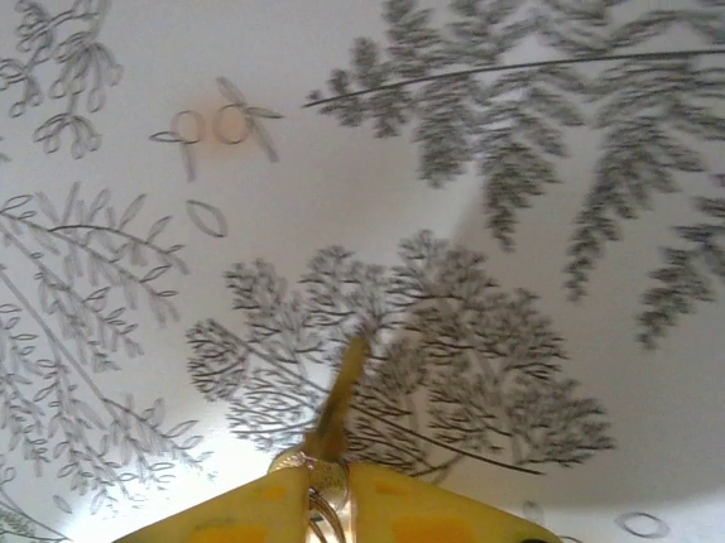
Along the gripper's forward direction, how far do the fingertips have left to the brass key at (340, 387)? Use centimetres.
0.7
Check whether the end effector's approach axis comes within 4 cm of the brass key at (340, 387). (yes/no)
Yes.
